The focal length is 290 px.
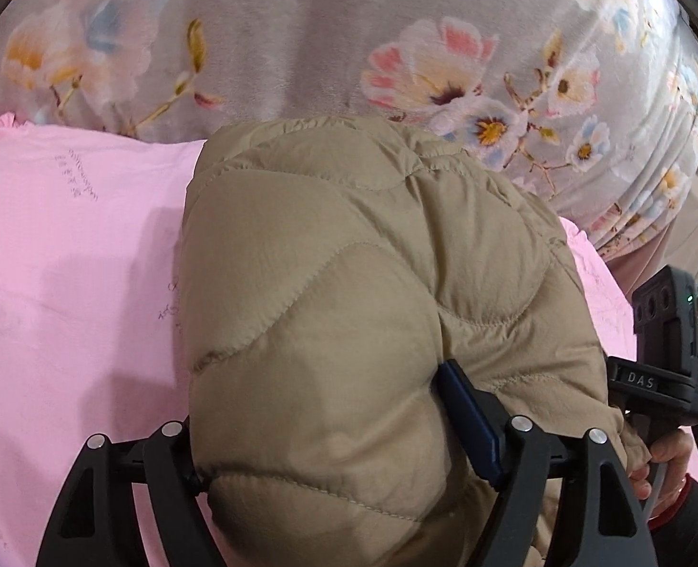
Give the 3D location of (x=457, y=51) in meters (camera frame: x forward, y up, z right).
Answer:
(0.284, 0.313, 0.148)

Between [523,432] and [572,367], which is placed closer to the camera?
[523,432]

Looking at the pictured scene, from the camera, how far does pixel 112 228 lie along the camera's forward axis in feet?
0.585

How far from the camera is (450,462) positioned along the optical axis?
0.079m

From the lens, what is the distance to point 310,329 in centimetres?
7.8

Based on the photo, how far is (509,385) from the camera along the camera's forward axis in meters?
0.102

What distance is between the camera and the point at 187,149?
0.943 ft

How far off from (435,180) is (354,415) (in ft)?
0.417

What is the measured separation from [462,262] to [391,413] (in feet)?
0.248

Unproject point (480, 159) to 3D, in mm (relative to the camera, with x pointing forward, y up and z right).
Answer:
(471, 230, 243)

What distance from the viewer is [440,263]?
4.66 inches

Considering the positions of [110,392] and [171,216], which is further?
[171,216]

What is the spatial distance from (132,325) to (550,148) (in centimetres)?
70.7

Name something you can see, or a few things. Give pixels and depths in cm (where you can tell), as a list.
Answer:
- pink sheet (67, 273)
- tan quilted puffer jacket (366, 313): 8.6 cm
- grey floral bedspread (324, 49): 26.5 cm

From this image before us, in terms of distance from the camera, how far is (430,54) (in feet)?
0.941

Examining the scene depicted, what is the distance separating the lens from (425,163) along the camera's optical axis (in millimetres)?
161

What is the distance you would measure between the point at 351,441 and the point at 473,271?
0.303 feet
